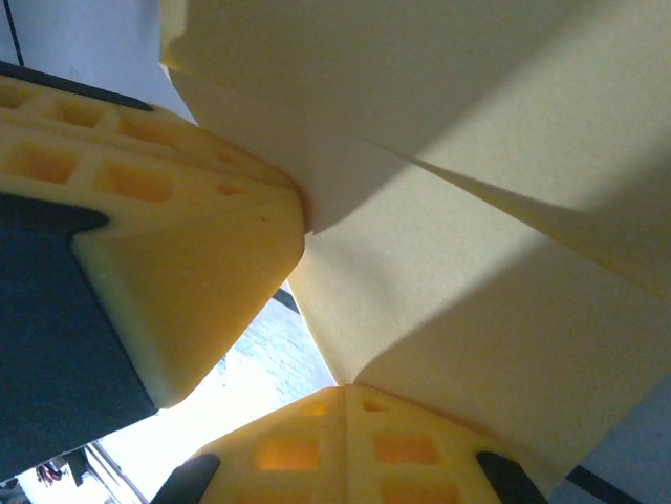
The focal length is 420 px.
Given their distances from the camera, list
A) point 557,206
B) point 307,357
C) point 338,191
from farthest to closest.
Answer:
point 307,357 → point 338,191 → point 557,206

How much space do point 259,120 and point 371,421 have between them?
60 mm

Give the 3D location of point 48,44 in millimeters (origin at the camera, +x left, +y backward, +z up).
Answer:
(84, -121, 62)

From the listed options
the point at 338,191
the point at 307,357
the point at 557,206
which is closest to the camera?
the point at 557,206

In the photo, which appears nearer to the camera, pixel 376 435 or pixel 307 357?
pixel 376 435

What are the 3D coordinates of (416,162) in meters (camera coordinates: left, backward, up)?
(-0.012, -0.063, 0.014)

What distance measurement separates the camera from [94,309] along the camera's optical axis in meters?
0.051

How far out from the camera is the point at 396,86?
0.061m

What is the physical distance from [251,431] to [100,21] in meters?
0.103

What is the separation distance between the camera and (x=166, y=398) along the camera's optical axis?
64 millimetres

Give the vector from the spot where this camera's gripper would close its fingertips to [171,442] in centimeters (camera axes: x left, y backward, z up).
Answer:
(7.3, -8.5, -4.6)

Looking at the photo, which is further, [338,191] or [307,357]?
[307,357]

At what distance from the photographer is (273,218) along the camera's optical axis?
7.0cm

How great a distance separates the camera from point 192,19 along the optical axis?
0.265 feet

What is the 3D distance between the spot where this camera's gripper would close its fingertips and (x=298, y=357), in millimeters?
16

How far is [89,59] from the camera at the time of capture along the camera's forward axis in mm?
110

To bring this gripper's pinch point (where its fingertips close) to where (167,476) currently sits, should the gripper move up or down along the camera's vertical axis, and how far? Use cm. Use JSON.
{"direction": "down", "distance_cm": 7.2}

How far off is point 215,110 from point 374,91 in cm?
3.9

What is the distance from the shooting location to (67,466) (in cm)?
31.6

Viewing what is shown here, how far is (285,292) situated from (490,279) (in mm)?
47

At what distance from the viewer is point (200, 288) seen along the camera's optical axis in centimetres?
6.0

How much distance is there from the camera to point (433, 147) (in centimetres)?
6.1

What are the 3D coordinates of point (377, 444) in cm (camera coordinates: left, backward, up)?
(-0.7, -7.0, -3.2)

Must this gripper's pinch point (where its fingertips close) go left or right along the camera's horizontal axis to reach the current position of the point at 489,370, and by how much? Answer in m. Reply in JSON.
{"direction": "right", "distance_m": 0.023}

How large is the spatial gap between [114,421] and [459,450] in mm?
54

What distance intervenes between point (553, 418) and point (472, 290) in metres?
0.023
